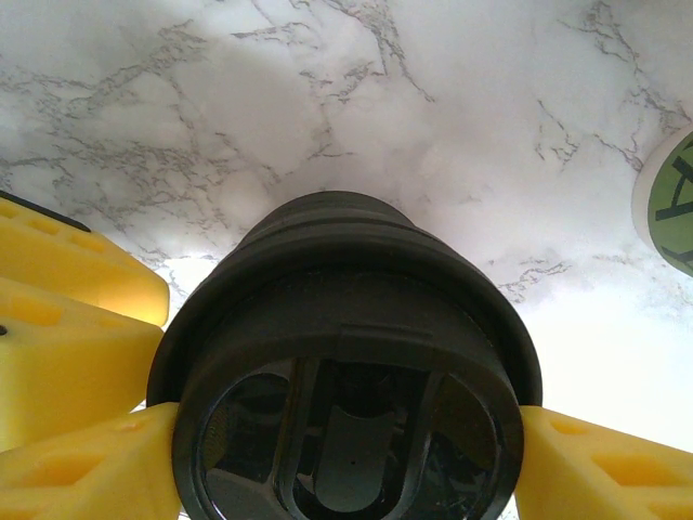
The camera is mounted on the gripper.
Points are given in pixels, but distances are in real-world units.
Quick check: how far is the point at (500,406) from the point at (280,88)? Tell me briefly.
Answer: ~13.9 cm
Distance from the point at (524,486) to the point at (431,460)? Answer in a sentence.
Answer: It's about 1.9 cm.
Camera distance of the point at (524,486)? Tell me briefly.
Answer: Close to 8.2 cm.
